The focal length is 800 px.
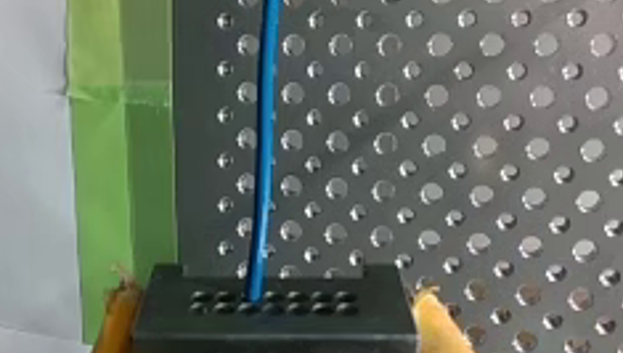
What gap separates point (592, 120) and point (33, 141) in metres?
0.245

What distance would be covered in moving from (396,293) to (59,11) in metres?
0.278

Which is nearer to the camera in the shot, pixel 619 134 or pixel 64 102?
pixel 619 134

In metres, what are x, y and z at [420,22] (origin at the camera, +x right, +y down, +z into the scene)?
(0.044, -0.062, 0.329)

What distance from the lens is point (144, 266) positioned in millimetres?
368

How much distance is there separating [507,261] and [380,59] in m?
0.098

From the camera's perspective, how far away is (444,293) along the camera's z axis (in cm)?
34.0

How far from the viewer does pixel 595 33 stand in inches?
12.35

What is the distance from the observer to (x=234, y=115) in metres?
0.347

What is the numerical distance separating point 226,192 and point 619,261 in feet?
0.538

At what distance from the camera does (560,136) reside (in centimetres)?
32.1

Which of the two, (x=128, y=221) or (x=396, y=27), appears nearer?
(x=396, y=27)

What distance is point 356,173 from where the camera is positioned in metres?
0.340

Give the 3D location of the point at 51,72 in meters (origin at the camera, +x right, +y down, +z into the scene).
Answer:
(-0.120, -0.048, 0.364)

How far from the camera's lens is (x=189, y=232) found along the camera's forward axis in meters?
0.360

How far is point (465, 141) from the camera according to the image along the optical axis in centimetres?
32.9

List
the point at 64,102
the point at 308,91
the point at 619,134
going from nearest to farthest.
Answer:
the point at 619,134 < the point at 308,91 < the point at 64,102

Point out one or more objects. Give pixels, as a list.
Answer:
- connector [274, 314]
